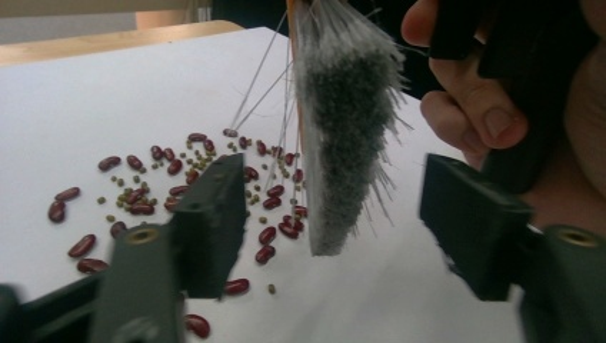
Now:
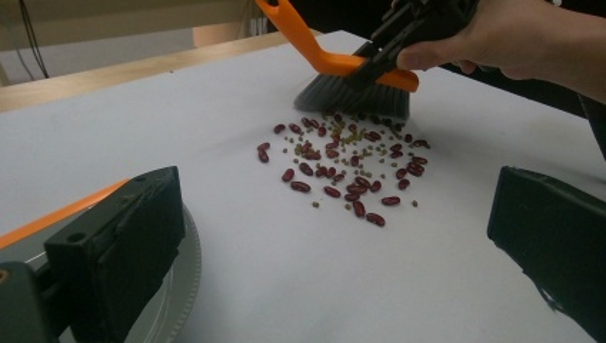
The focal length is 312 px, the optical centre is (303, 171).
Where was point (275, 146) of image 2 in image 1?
[89, 193]
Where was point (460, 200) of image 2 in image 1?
[340, 278]
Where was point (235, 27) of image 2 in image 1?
[179, 14]
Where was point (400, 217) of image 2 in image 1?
[238, 317]
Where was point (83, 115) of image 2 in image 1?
out of view
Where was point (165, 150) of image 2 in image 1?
out of view
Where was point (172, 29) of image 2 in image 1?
[101, 11]
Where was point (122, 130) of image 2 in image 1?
out of view
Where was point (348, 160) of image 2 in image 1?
hidden
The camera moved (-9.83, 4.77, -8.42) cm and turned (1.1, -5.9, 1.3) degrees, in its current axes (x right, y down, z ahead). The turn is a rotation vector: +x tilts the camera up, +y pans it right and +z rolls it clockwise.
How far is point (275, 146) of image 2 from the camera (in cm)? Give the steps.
Same point in image 1: (89, 193)
Lens distortion: small
Without the rotation = (89, 193) rotated by (-1.1, 5.9, -1.3) degrees = (134, 202)
Parallax in x = 134 − 275 = -141 px
Pixels from centre = 134 − 303 = -169 px
Depth = (focal length × move right − pixels from centre × move ahead) / parallax = (312 × (-9.83) − (-169) × (-8.42)) / (-141) = (-3066.96 − 1422.98) / (-141) = -4489.94 / (-141) = 31.8 cm
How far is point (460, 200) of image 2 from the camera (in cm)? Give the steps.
Same point in image 1: (340, 278)
Lens distortion: small
Without the rotation = (340, 278) rotated by (-1.1, 5.9, -1.3) degrees = (376, 286)
Parallax in y = 286 − 200 = 86 px
Pixels from centre = 286 − 171 = 115 px
Depth = (focal length × move down − pixels from centre × move ahead) / parallax = (312 × 4.77 − 115 × (-8.42)) / 86 = (1488.24 − (-968.3)) / 86 = 2456.54 / 86 = 28.6 cm
